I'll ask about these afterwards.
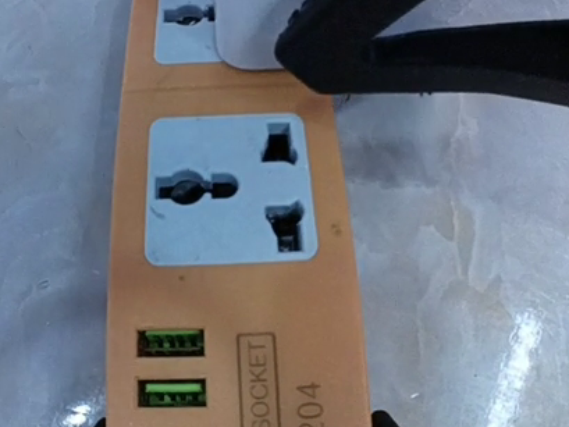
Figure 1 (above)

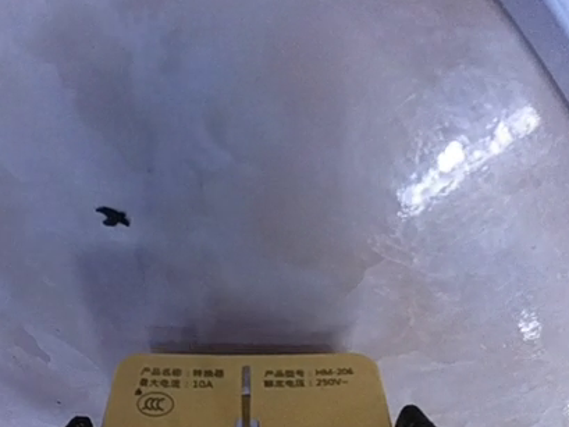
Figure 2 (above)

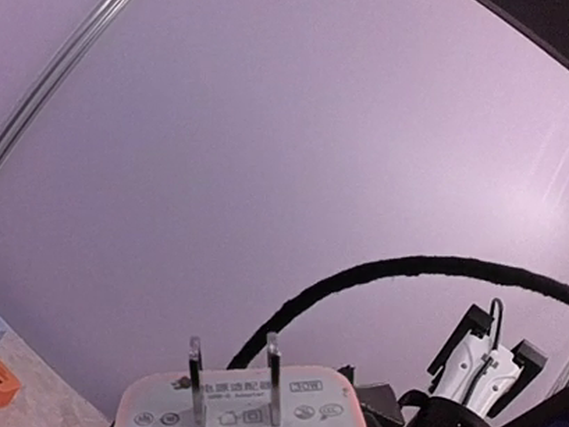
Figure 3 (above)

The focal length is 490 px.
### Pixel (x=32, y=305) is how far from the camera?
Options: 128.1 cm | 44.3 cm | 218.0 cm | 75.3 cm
75.3 cm

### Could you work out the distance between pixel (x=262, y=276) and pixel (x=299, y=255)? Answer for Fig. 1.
0.8 cm.

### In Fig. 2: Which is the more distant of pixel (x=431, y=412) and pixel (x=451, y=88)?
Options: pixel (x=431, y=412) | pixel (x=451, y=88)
pixel (x=431, y=412)

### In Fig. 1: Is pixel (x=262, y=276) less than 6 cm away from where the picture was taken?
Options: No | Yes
No

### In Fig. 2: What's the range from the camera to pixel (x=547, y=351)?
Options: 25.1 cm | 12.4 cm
12.4 cm

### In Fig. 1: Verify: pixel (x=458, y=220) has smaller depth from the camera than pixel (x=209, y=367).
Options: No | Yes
No

